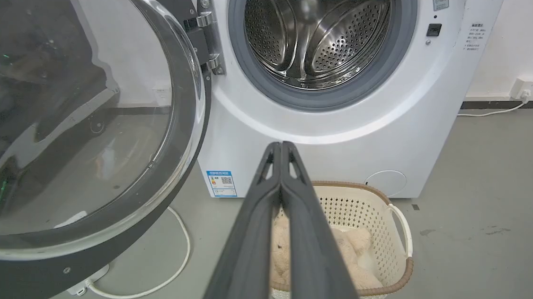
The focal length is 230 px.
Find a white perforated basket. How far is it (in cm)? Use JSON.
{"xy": [357, 206], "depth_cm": 57.4}
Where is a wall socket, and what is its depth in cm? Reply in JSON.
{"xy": [526, 83], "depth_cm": 96.0}
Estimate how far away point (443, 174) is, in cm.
77.0
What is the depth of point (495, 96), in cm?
102.8
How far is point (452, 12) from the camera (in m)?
0.389
